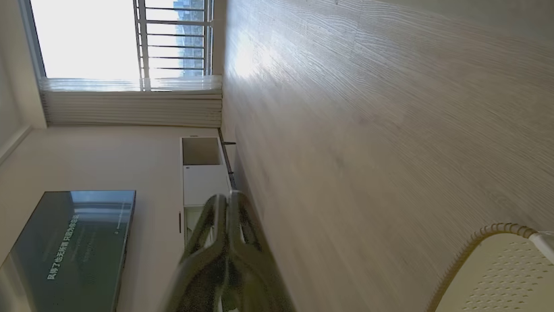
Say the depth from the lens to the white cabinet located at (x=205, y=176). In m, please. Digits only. 2.20
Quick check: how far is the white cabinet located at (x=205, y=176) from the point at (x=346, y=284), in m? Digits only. 1.35
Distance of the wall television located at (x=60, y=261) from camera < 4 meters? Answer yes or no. yes
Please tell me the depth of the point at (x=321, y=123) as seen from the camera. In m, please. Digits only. 1.19
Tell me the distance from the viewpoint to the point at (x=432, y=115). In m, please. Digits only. 0.69
